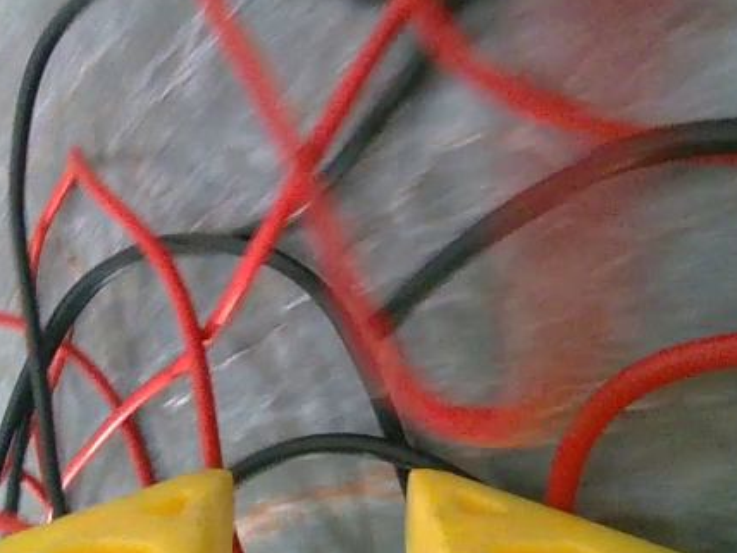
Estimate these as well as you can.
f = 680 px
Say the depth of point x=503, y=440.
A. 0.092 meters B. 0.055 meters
A.
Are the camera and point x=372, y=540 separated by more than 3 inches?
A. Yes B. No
A.
